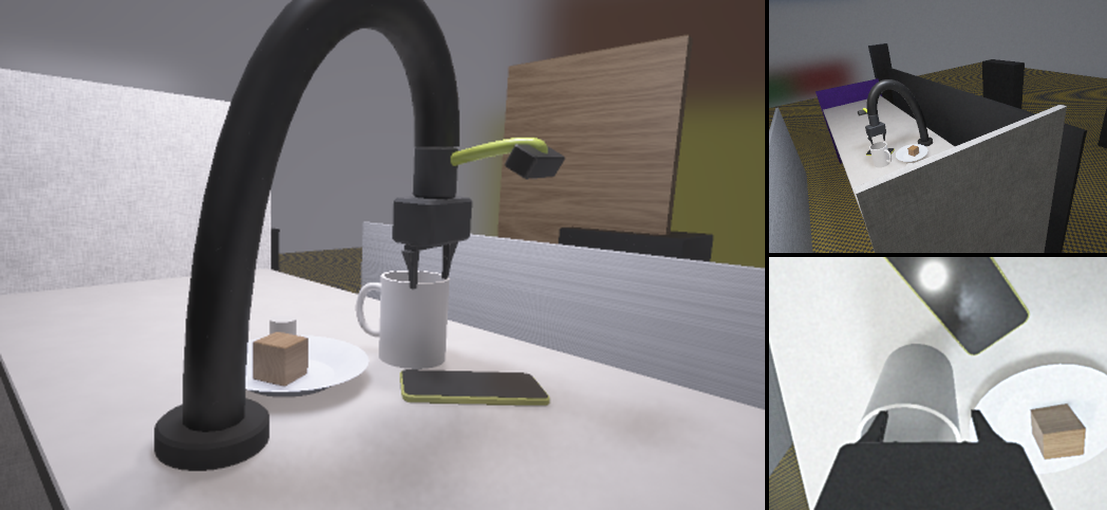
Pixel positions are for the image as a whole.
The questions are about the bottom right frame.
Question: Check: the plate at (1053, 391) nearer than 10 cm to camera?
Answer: No

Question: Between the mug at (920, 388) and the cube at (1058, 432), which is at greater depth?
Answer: cube

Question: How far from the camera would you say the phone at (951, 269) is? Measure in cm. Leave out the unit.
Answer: 19.8

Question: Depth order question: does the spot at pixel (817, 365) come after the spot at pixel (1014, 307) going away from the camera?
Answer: Yes

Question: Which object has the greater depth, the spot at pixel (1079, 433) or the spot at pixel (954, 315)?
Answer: spot at pixel (1079, 433)

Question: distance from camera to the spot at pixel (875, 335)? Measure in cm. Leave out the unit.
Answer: 24.2

